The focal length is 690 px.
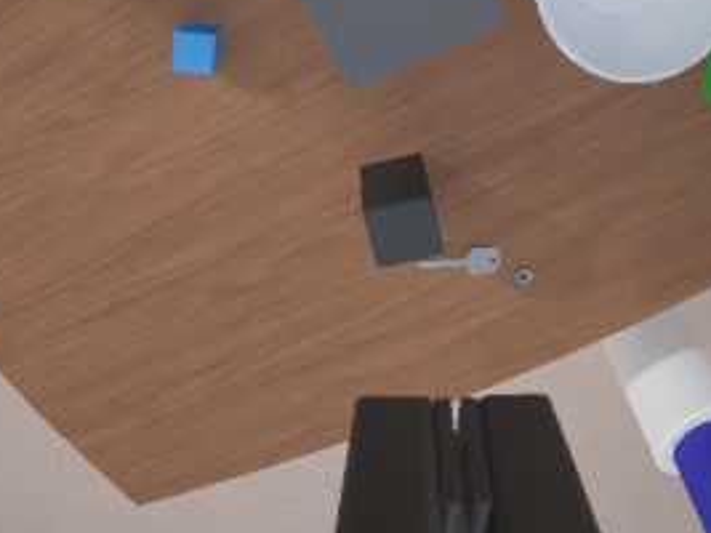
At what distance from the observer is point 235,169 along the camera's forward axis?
397mm

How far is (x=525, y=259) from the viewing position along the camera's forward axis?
0.44 m

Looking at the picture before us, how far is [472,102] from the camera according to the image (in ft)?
1.23

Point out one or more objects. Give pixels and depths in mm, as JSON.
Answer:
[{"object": "key", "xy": [472, 262], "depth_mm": 432}, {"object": "block", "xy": [400, 211], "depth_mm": 351}, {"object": "cube", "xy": [198, 46], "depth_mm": 333}]

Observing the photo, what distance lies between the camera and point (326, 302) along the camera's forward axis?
45.2 centimetres

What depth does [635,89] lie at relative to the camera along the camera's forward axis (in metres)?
0.37

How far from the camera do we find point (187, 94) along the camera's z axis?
0.37 metres
